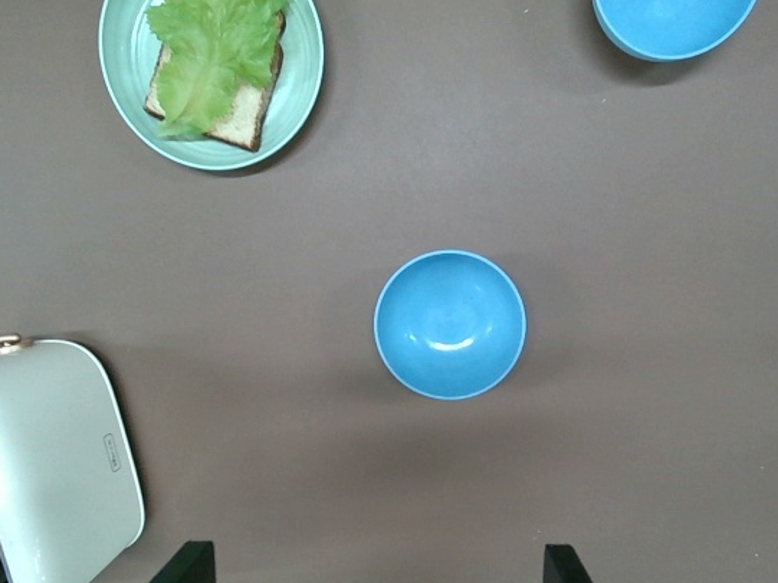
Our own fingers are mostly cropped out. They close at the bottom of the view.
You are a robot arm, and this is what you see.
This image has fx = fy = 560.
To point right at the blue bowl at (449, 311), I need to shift 4.0 cm to the right and 6.2 cm up.
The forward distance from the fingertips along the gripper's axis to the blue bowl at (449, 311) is 37.3 cm.
